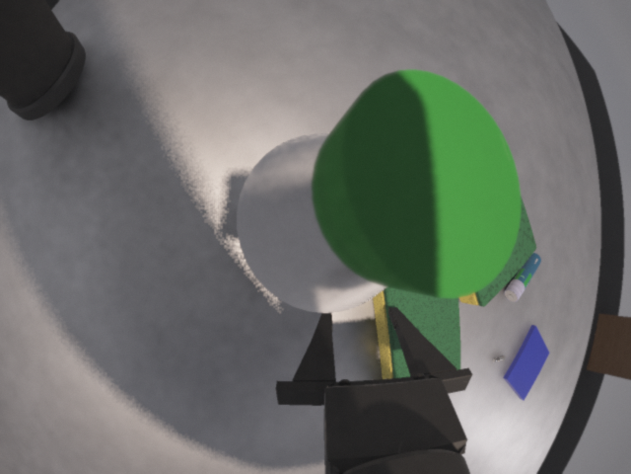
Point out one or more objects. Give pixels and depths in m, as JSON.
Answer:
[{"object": "sponge", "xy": [426, 318], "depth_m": 0.188}, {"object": "bottle", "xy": [385, 199], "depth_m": 0.028}, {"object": "tile", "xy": [526, 363], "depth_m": 0.250}, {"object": "battery", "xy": [523, 277], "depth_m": 0.237}]

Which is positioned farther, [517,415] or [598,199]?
[598,199]

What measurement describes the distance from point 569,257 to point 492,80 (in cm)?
28.3

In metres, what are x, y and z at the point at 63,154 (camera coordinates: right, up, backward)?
(-0.200, 0.065, -0.149)

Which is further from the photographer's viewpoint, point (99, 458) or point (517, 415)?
point (517, 415)

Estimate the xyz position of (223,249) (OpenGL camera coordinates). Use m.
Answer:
(-0.062, -0.008, -0.181)

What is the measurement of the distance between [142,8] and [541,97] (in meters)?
0.560

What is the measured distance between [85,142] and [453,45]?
0.397 meters

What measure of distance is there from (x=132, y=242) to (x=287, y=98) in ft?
0.517

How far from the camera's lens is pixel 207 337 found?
0.174 meters

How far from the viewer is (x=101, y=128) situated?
15.9 cm

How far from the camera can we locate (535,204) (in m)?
0.273

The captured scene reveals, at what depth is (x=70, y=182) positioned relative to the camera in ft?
0.496

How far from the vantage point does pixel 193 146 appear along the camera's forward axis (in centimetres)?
17.9

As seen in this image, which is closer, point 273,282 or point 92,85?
point 273,282

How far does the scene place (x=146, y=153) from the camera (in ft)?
0.555

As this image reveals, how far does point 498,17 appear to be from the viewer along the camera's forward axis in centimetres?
30.5

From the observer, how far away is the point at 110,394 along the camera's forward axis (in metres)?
0.149
